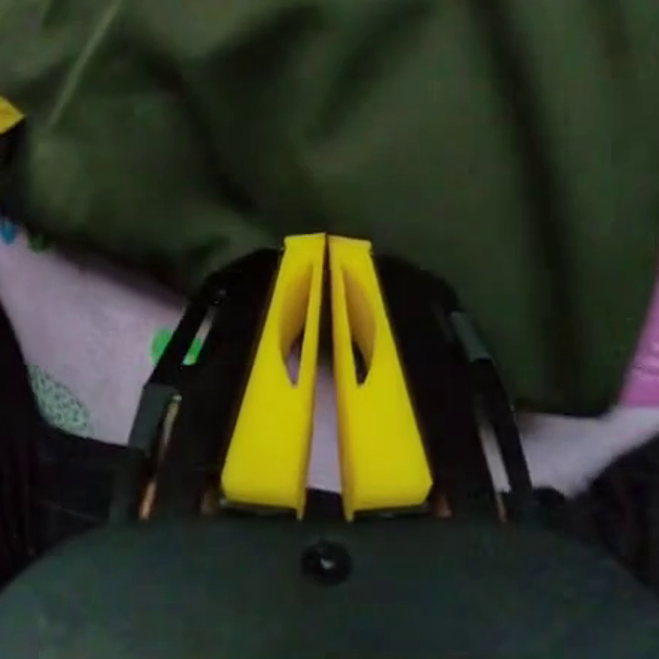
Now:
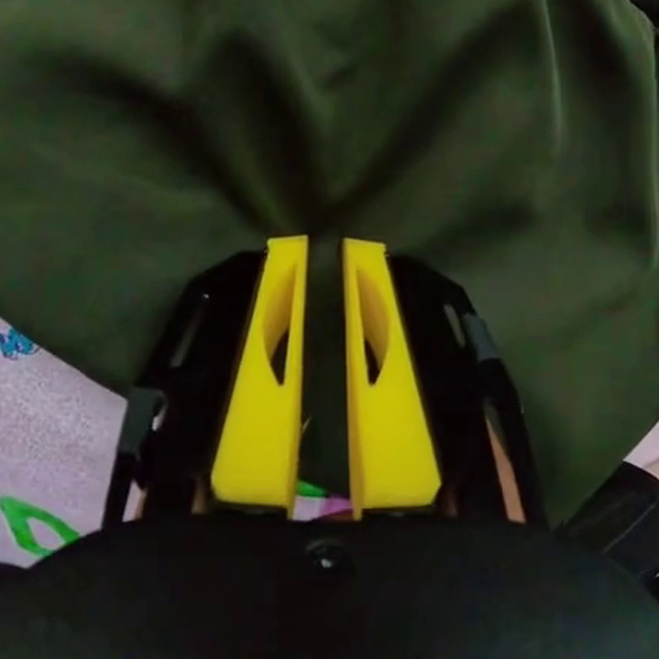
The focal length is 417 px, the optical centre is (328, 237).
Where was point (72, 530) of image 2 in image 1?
hidden
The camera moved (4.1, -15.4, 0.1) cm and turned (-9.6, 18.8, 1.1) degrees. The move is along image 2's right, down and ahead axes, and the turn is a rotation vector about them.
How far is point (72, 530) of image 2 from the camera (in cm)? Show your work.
In image 1: hidden, so can't triangulate
Depth by eye ≈ 21.3 cm
